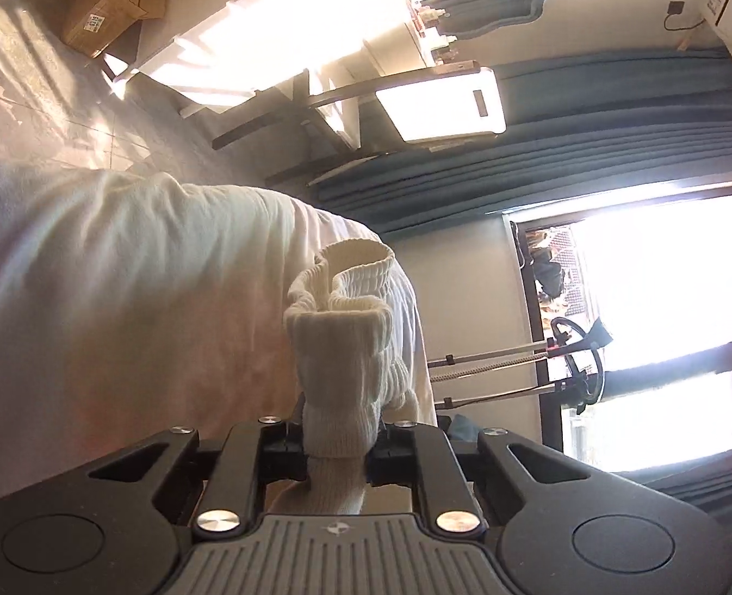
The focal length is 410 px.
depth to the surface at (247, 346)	24 centimeters
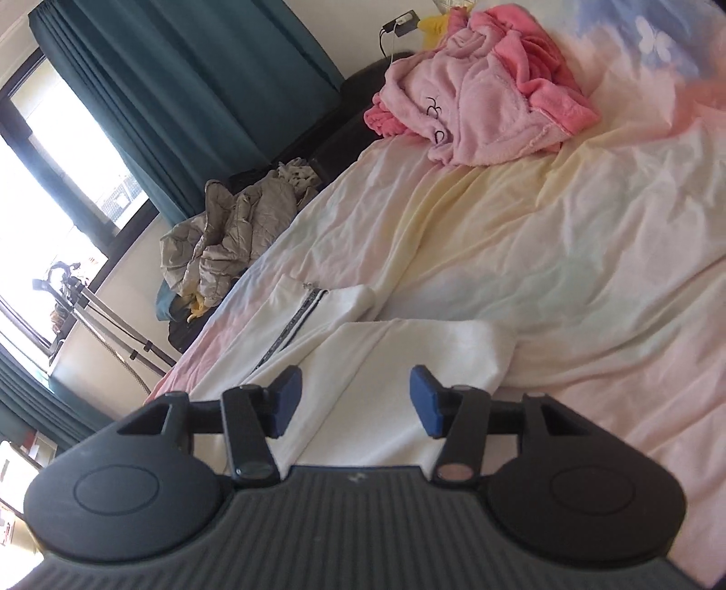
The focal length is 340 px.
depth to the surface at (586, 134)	34 centimeters
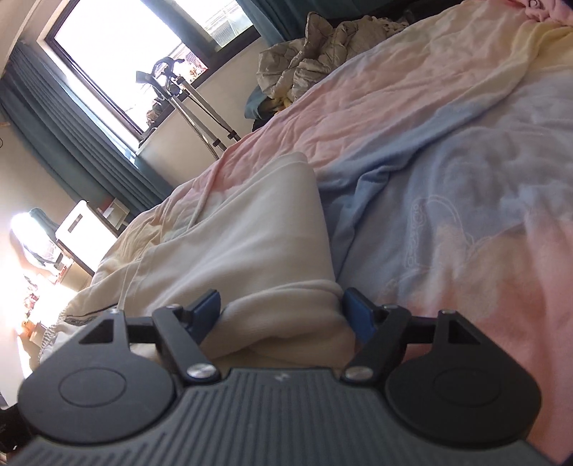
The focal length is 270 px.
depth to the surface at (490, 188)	13 centimeters
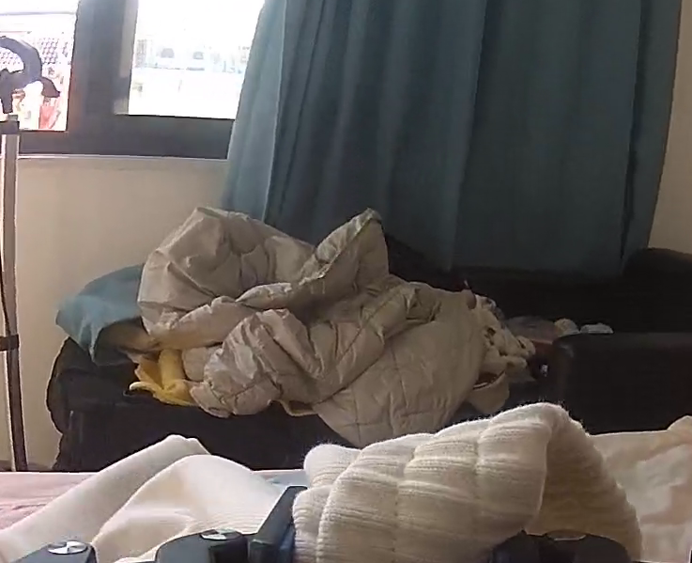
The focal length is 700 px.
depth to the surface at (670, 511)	61 centimeters
